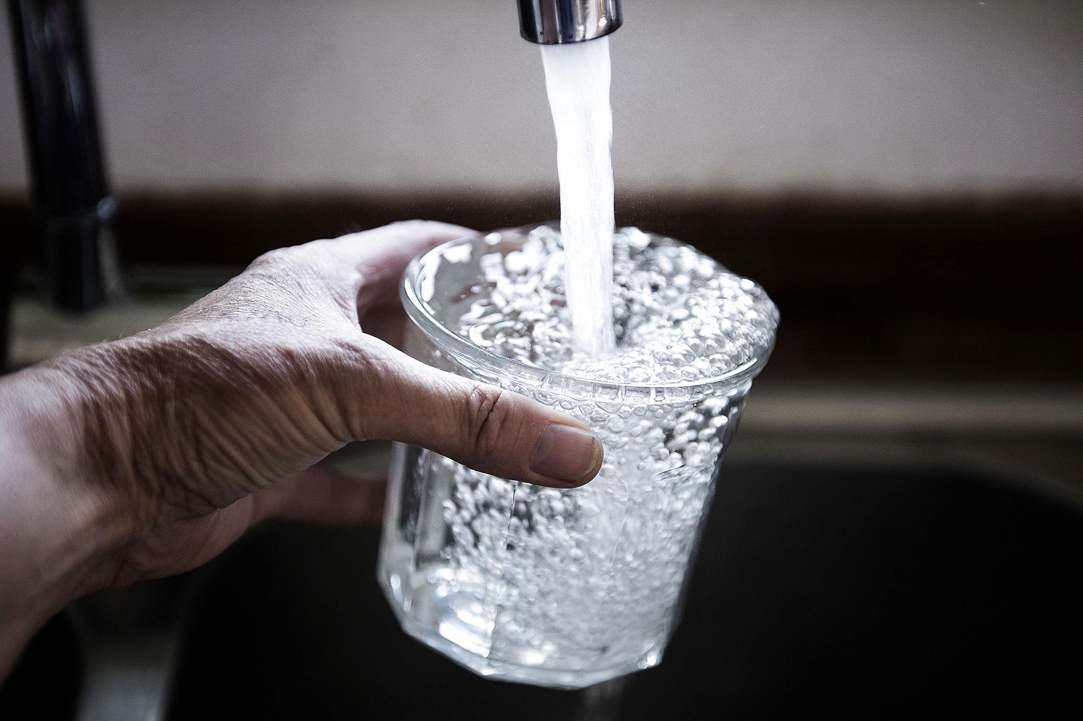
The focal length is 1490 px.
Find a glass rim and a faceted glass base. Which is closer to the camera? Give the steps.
Glass rim: at (556, 376), depth ≈ 32.7 cm
Faceted glass base: at (503, 666), depth ≈ 36.3 cm
Depths: 32.7 < 36.3
Closer: glass rim
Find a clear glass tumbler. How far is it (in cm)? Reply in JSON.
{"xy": [540, 537], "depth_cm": 34.6}
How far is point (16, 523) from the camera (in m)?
0.313
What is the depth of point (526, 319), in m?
0.364
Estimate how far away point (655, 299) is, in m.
0.379
